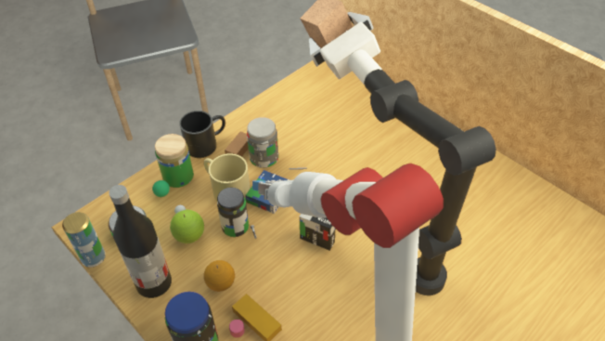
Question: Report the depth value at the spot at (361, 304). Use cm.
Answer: 119 centimeters

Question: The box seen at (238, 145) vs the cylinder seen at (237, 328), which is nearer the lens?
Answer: the cylinder

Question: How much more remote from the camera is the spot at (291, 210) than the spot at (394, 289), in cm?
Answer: 57 centimeters

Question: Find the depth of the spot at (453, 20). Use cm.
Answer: 134 centimeters

